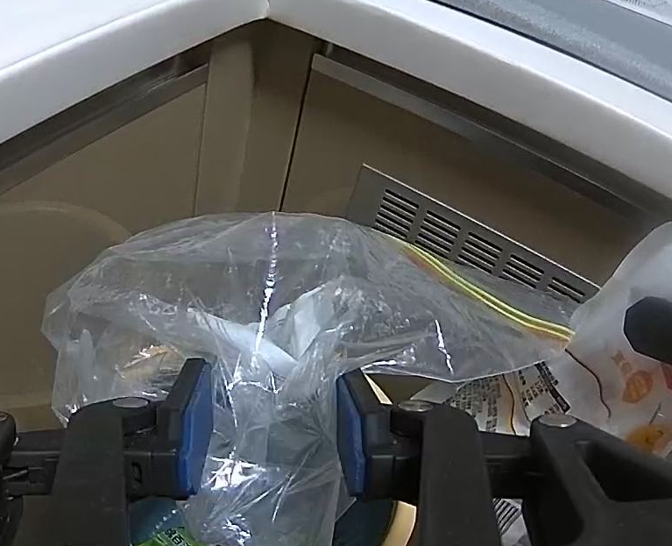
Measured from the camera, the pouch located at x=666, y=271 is 19 cm away.
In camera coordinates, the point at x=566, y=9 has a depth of 50 cm.
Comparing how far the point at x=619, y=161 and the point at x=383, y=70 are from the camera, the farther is the point at x=383, y=70.
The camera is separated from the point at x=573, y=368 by 21 cm.
